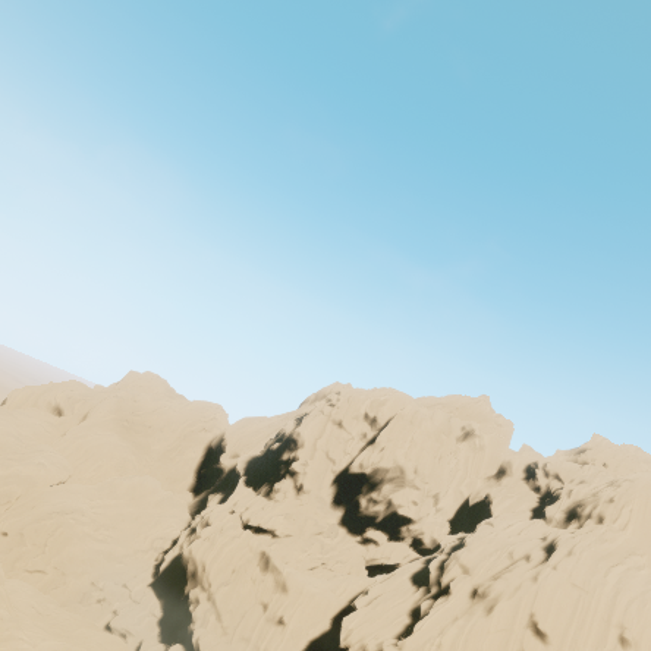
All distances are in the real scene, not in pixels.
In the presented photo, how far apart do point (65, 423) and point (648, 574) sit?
83.3m

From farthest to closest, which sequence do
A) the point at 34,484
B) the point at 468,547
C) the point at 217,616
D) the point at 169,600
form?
the point at 34,484, the point at 169,600, the point at 217,616, the point at 468,547

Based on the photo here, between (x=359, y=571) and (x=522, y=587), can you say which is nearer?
(x=522, y=587)

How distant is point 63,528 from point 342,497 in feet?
111

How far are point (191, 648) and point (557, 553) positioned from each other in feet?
125

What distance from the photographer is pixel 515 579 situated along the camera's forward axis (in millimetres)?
39619

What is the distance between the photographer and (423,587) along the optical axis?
46832 millimetres

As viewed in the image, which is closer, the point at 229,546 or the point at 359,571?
the point at 229,546

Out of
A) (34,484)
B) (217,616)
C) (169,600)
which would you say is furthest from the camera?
(34,484)

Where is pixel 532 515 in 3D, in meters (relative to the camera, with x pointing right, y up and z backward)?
(24.43, -22.45, -53.93)

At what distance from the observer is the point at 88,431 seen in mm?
77115

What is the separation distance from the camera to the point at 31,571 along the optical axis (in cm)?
5774

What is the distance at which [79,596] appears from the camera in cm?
5746

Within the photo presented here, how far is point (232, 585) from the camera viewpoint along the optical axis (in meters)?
51.8

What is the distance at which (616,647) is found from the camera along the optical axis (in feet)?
110

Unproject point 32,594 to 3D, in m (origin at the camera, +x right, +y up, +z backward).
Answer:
(-26.27, -24.62, -45.10)

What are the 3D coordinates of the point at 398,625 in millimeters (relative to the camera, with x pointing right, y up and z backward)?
(6748, -27205, -42677)

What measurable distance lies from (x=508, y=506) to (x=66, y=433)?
6658 centimetres

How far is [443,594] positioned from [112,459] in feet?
176

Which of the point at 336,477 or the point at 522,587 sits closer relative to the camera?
the point at 522,587

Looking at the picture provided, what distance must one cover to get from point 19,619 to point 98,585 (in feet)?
71.3

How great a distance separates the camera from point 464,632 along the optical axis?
1458 inches

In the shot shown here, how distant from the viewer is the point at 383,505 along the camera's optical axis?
5961 cm
